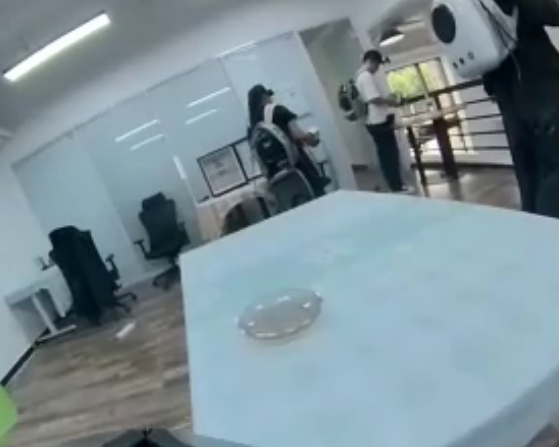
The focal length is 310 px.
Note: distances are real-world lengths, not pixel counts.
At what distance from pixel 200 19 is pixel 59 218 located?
3.297 m

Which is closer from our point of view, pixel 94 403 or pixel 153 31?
pixel 94 403

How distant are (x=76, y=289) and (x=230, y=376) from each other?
2864mm

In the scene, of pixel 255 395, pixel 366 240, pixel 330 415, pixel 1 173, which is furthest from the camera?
pixel 1 173

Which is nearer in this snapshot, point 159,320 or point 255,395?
point 255,395

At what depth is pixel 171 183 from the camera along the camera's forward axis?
3.845 metres

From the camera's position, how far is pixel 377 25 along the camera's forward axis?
4.320 m

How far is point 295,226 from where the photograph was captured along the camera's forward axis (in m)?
1.136

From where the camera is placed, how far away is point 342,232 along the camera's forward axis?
916 mm

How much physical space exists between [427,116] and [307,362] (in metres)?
3.913

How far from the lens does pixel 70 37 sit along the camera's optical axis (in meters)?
2.324

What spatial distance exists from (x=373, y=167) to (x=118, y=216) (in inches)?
152.63

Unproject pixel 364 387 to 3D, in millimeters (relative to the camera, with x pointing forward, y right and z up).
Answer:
(364, 115, -192)

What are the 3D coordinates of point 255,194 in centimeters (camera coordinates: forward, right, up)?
(325.2, -24.0, 30.4)

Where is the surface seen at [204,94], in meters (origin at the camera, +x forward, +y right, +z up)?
(3.916, -0.883, 1.706)

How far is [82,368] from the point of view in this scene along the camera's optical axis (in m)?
1.896

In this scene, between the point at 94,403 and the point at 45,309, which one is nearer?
the point at 94,403

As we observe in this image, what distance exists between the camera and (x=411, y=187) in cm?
413.2

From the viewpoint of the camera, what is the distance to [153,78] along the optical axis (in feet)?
12.055

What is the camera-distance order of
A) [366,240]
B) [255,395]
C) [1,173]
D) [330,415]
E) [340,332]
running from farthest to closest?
[1,173] > [366,240] > [340,332] > [255,395] > [330,415]

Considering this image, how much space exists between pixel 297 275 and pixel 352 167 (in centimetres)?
465.6

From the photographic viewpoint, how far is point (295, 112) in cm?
430.8

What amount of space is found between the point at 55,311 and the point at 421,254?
3530 millimetres
